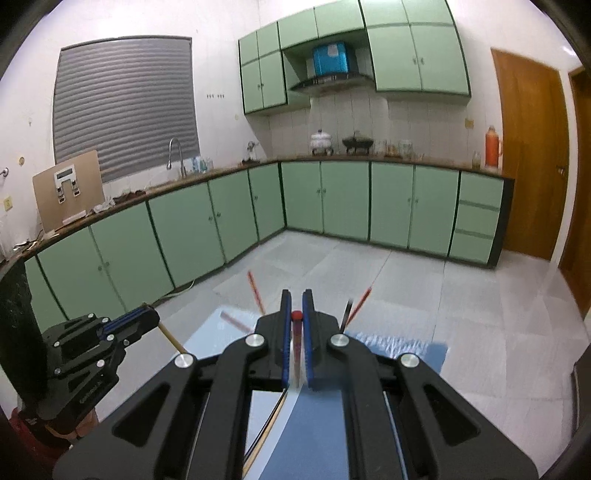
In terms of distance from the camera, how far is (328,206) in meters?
2.098

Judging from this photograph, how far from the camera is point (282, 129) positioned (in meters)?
2.640

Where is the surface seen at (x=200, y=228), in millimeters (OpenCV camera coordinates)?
(-724, -98, 1607)

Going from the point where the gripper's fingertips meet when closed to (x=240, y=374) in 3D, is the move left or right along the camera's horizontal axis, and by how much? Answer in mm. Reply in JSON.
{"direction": "left", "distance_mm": 18}

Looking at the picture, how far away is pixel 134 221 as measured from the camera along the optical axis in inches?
47.10

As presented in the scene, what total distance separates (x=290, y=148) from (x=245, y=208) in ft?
3.916

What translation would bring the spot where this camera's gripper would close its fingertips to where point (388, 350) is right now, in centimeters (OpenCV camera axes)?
(20.8, 21.1, 31.3)

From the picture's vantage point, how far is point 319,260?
1.868 metres

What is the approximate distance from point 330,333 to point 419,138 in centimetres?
230.4

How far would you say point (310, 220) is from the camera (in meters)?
2.296

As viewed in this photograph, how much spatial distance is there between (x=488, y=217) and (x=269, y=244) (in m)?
1.996

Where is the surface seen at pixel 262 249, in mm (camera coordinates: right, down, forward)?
(-322, 73, 2145)

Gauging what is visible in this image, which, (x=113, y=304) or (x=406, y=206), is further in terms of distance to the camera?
(x=406, y=206)

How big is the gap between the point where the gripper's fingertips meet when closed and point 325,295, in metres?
1.376

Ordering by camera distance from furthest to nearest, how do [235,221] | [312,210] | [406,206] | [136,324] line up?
[312,210] > [235,221] > [406,206] > [136,324]

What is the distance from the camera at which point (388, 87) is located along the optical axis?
138.5 cm

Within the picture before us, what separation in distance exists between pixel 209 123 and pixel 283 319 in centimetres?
247.9

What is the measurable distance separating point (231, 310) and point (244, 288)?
100.7cm

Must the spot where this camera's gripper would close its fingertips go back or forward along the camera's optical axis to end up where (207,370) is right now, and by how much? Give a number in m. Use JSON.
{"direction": "back", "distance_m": 0.065}

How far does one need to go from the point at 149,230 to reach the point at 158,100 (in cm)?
127.2

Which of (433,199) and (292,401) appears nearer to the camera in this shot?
(292,401)

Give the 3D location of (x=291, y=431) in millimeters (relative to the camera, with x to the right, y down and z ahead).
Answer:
(-8, 338, 300)

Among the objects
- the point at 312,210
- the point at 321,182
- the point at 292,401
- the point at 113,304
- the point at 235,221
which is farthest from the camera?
the point at 312,210

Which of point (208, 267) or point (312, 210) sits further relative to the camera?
point (312, 210)

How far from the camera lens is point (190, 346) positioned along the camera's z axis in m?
0.496

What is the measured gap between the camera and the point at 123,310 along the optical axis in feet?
3.876

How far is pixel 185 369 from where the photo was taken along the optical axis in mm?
57
